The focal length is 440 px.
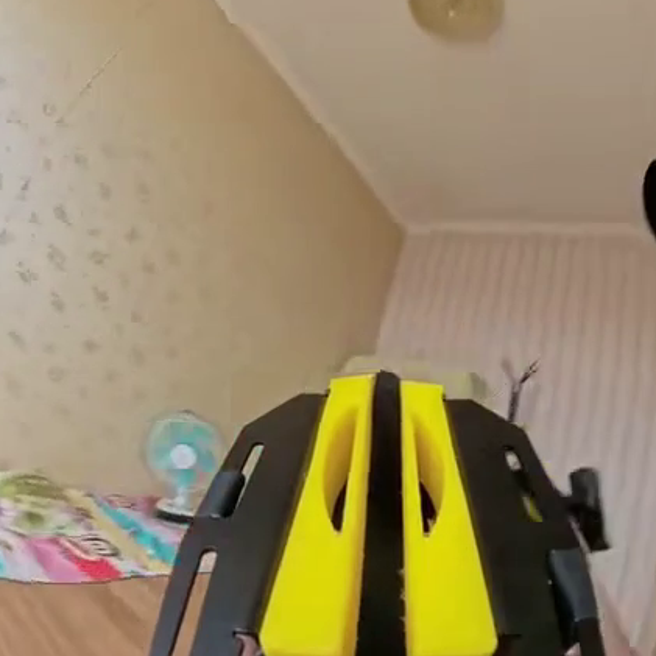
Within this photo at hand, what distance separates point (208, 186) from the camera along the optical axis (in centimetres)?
197.1

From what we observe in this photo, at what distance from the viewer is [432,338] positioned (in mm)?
2965

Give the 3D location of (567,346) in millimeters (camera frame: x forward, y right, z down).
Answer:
(2488, 1487, 88)

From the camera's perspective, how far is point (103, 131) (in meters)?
1.534

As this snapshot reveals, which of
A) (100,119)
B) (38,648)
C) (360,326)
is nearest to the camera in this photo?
(38,648)

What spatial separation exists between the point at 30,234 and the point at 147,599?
1.281m

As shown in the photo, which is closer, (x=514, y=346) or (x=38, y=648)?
(x=38, y=648)

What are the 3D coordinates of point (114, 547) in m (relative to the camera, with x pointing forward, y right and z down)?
(1.194, -0.691, 0.657)

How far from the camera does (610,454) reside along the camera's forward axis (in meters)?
2.204

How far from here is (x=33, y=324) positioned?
1476 mm

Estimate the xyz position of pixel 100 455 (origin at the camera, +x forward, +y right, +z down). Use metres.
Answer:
(1.734, -0.997, 0.518)

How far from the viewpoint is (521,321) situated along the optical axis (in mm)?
2678

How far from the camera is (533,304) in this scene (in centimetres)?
266.2

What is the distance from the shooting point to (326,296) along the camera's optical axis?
274.4cm

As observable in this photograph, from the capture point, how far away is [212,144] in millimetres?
1925

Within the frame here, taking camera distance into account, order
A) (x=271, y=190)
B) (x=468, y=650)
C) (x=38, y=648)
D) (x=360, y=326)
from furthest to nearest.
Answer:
(x=360, y=326) > (x=271, y=190) > (x=38, y=648) > (x=468, y=650)

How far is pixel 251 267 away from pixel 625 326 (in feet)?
7.317

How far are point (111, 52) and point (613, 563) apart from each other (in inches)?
141.50

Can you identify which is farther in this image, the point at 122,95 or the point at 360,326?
the point at 360,326

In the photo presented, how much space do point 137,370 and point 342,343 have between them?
142.6 cm

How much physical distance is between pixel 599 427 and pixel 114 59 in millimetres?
3063

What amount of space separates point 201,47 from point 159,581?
2.052 m

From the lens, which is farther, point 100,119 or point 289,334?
point 289,334
